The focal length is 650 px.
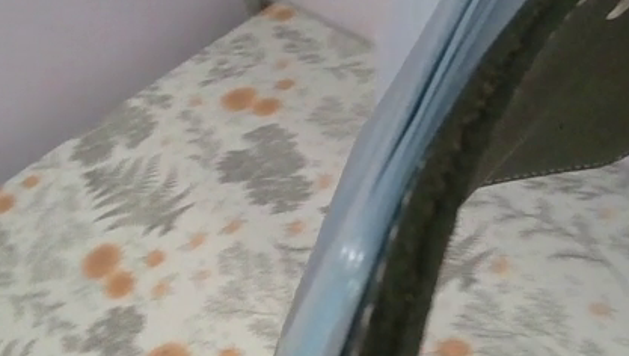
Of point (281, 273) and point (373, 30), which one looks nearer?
point (281, 273)

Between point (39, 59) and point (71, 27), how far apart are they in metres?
0.051

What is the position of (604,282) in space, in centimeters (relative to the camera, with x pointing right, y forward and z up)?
(21.3, 47.9, -7.7)

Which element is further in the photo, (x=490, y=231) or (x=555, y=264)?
(x=490, y=231)

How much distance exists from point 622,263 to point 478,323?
117mm

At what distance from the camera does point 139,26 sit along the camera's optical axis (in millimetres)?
796

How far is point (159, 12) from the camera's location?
805 mm

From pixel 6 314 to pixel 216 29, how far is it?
0.454 m

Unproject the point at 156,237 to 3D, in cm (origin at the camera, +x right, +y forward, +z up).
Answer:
(-15.2, 61.6, -5.8)

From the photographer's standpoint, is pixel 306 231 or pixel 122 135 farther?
pixel 122 135

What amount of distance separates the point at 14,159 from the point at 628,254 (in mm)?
666

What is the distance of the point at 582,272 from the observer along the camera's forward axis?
48.9cm

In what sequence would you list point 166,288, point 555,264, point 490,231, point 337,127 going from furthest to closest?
point 337,127, point 166,288, point 490,231, point 555,264

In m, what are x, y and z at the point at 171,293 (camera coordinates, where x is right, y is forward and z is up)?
(-0.127, 0.565, -0.102)

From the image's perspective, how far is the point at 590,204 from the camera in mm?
528

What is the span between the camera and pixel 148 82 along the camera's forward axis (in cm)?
83.8

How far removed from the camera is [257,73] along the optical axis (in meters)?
0.759

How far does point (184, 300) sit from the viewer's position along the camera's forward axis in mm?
555

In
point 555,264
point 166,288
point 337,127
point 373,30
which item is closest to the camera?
point 555,264

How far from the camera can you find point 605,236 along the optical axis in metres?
0.505

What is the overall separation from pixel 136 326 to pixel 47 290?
115mm

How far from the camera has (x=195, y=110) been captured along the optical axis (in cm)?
73.6

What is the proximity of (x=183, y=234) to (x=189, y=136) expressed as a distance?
0.455 ft
